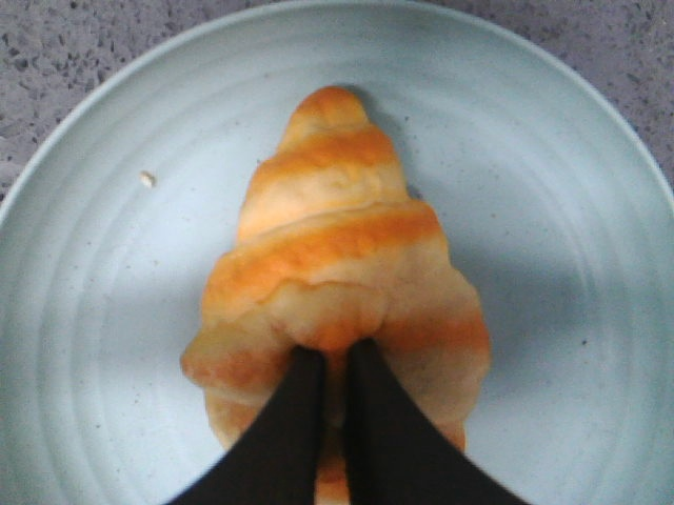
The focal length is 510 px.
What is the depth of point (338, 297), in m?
0.12
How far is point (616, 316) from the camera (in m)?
0.17
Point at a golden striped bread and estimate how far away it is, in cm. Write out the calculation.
Pixel: (338, 262)
Endpoints: (186, 375), (446, 240)
Apparent size = √((446 - 186)² + (375 - 240)²) = 293 px
Physical size ≈ 7.4 cm
Depth = focal length × physical size / apparent size = 510 × 7.4 / 293 = 12.9 cm
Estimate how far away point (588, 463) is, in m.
0.17
